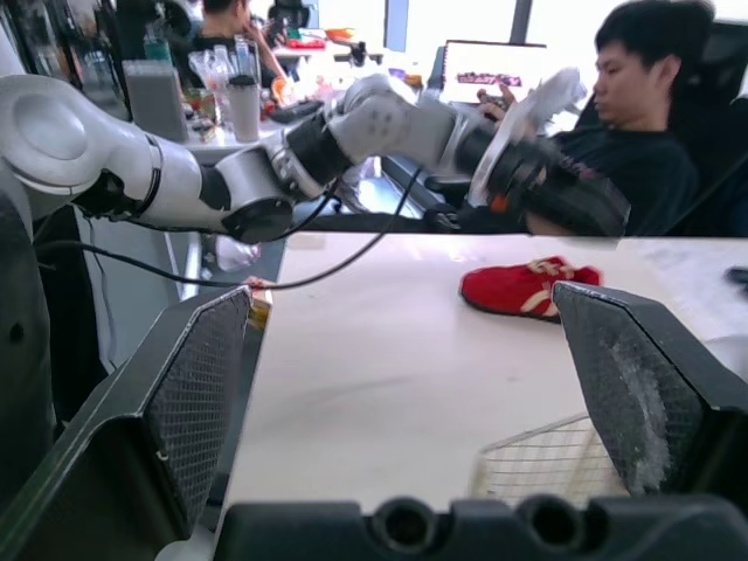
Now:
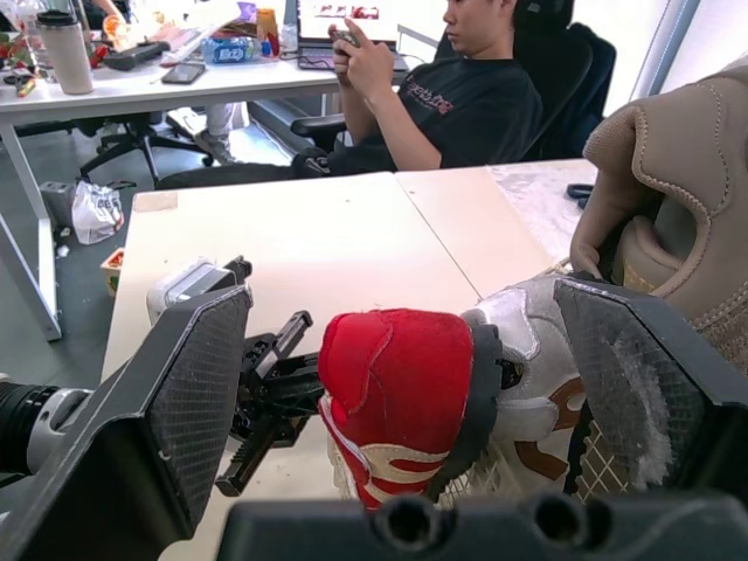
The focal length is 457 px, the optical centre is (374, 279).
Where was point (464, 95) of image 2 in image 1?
[608, 164]
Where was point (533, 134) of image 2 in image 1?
[683, 209]
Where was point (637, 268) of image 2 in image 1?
out of view
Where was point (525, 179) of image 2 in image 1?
[676, 256]
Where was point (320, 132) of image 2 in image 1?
[451, 189]
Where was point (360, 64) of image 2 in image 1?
hidden
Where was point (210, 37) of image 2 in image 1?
hidden
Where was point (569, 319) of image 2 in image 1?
on the gripper
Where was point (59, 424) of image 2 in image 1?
hidden
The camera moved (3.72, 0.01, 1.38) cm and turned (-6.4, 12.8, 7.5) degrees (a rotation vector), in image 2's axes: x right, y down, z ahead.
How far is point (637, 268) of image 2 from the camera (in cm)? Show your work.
In image 1: out of view, so can't triangulate
Estimated depth ≈ 19.3 cm
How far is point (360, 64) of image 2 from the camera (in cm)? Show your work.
In image 1: hidden, so can't triangulate
Estimated depth ≈ 90.0 cm
